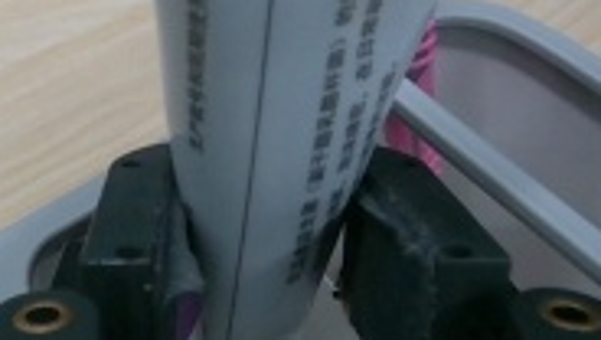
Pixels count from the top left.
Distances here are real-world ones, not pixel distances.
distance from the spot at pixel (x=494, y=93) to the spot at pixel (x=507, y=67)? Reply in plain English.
Roughly 0.006 m.
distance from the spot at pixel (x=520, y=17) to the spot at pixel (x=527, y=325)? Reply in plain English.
Roughly 0.095 m.
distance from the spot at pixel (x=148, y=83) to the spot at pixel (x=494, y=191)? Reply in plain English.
Roughly 0.180 m.
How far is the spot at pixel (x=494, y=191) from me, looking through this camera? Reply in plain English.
The depth is 0.126 m.
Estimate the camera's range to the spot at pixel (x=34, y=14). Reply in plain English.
Close to 0.288 m.
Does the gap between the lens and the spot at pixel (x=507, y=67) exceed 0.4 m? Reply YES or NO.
NO
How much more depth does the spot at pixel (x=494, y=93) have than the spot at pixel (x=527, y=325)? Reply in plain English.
The spot at pixel (x=494, y=93) is 0.086 m farther back.
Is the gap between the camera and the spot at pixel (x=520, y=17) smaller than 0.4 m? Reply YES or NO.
YES
